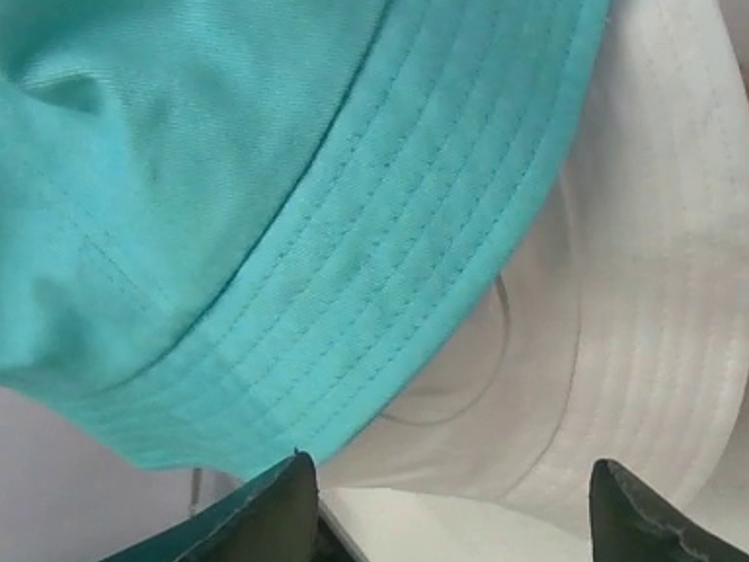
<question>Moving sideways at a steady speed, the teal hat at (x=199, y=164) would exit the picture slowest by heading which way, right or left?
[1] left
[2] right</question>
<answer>2</answer>
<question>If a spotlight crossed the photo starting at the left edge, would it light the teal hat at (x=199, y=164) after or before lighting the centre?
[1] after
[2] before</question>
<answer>2</answer>
